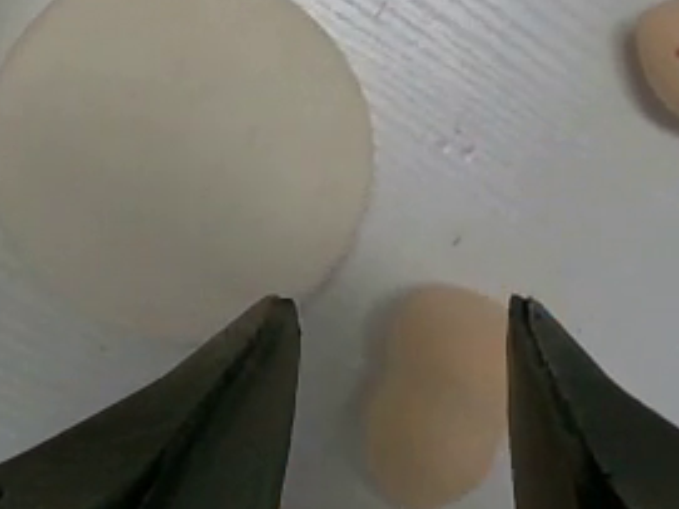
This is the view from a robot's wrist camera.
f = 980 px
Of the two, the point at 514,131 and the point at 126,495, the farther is the point at 514,131.
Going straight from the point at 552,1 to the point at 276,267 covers 96 mm.
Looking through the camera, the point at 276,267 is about 239 mm away.
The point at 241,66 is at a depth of 230 mm.
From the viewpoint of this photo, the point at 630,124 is 249 mm away.
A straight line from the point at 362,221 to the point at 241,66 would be 49 mm long.
